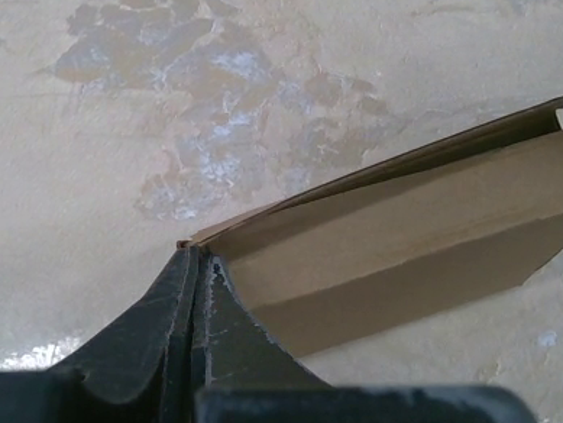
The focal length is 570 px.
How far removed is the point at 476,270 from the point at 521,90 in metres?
0.128

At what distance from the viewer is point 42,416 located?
1.33 inches

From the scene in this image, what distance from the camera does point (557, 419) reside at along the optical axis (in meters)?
0.234

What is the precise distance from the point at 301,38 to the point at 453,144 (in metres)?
0.136

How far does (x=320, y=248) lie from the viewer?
0.535 feet

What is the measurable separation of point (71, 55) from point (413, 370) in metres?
0.212

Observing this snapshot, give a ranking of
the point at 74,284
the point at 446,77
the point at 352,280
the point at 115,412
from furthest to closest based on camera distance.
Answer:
the point at 446,77 → the point at 74,284 → the point at 352,280 → the point at 115,412

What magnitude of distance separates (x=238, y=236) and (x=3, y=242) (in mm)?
133

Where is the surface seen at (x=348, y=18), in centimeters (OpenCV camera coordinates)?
(3.4, -9.9, 28.8)

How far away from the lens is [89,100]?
10.22 inches

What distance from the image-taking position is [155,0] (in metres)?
0.281

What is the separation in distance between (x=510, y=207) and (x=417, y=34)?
14.8 cm

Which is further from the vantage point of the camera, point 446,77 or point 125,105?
point 446,77

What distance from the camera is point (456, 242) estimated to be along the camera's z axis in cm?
16.7

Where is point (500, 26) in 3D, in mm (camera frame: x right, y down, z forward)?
(112, -95, 294)

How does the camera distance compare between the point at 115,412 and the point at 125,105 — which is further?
the point at 125,105

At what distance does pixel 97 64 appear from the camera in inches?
10.48

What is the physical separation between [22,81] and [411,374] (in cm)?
21.9

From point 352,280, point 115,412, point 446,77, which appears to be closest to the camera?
point 115,412

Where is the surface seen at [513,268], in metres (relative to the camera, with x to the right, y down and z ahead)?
(0.082, 0.020, 0.210)

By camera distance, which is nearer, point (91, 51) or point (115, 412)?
point (115, 412)

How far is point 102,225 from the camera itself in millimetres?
241

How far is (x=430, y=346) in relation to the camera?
0.239 m
